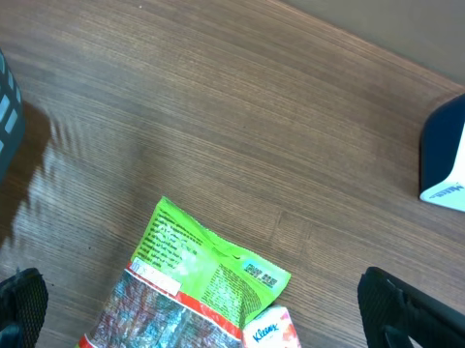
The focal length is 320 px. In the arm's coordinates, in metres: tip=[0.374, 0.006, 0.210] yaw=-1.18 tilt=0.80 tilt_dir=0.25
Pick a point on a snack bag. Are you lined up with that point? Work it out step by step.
Snack bag: at (198, 285)
Spot straight below the gripper: (170, 284)
Offset right in the image ~ 0.024 m
Offset up in the image ~ -0.001 m
Image right, in the arm's axes = (cos(yaw), sin(yaw)) = (cos(-1.18), sin(-1.18)) = (0.381, -0.925)
Image up, in the arm's axes = (-sin(yaw), cos(yaw)) = (0.925, 0.381)
Move = offset right * image right + offset up * image up = 0.024 * (0.381, -0.925) + (-0.001) * (0.925, 0.381) = (0.008, -0.023) m
Target = tip + move = (0.374, 0.006) + (0.008, -0.023) = (0.382, -0.017) m
Distance to move = sqrt(0.008**2 + (-0.023)**2) = 0.024 m
Lined up (within 0.02 m)? 0.024 >= 0.02, so no
